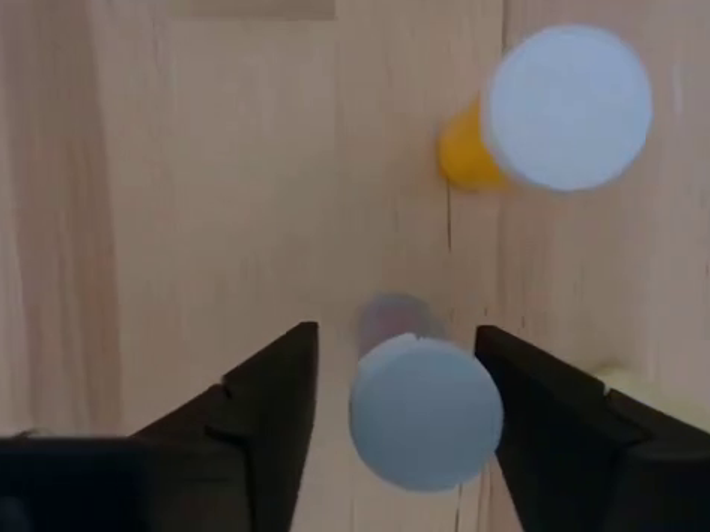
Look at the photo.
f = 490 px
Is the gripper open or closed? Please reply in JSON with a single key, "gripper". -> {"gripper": "open"}
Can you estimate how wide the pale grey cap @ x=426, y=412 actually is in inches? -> 1.0 inches.
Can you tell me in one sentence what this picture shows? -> Seen from above, a dark gripper has its two fingers on either side of a container with a pale round top, while an orange-yellow container with a white top stands nearby on a light wooden surface.
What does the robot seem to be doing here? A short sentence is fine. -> It seems to be lining up to grasp a container with a pale round top.
